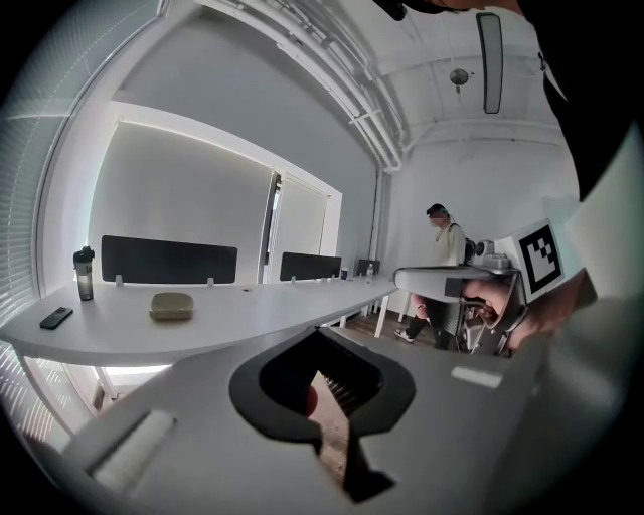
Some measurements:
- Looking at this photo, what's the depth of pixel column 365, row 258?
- That's 261 cm.
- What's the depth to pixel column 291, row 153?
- Roughly 124 cm.
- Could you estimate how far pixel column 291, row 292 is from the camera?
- Roughly 101 cm.
